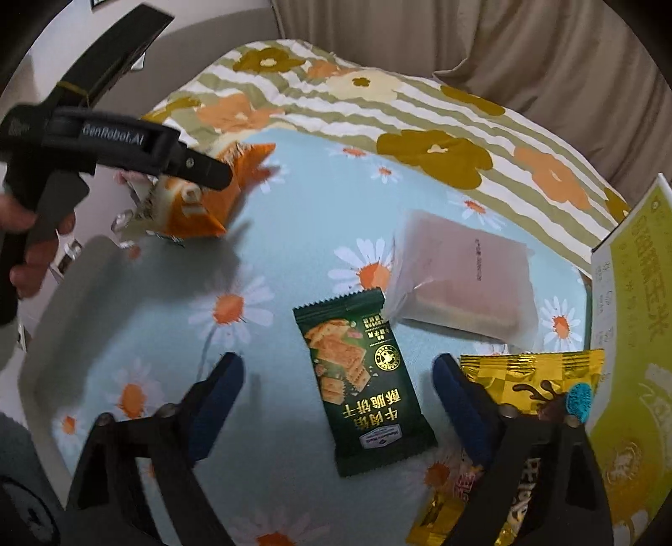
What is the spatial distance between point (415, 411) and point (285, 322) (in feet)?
0.287

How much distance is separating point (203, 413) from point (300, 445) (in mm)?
65

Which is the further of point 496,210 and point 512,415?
point 496,210

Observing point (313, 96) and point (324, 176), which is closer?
point (324, 176)

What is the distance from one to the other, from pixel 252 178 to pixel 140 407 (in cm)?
20.6

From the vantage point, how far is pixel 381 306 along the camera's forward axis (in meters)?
0.140

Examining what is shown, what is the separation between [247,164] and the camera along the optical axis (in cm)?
19.1

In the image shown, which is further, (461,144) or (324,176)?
(461,144)

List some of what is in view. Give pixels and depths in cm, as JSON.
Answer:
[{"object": "green biscuit packet", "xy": [361, 387], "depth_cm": 12.2}]

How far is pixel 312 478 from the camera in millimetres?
106

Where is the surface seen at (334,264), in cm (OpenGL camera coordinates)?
(-0.1, 1.4, -16.2)

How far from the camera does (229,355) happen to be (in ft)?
0.335

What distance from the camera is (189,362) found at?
0.137m

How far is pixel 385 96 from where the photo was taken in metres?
0.660

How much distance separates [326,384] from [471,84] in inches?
48.50

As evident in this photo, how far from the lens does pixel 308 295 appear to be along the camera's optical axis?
0.153m

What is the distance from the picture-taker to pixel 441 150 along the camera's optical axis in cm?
50.7

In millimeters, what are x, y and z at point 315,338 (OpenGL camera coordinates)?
(-11, -28, -135)
